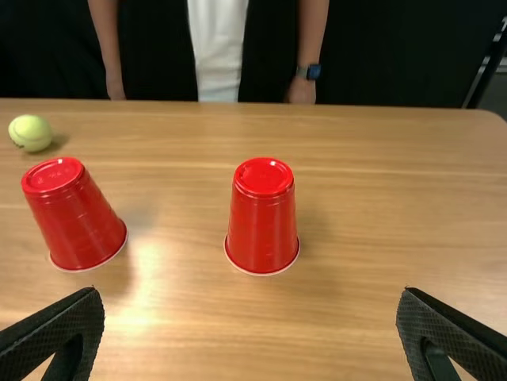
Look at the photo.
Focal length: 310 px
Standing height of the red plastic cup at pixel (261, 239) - 11.2 cm.
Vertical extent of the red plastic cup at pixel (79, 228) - 11.2 cm.
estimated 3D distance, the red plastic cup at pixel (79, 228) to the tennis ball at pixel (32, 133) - 29.6 cm.
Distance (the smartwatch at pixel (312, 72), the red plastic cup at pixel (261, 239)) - 51.9 cm.
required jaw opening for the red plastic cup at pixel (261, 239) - 7.1 cm.
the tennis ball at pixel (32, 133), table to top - 5.7 cm.
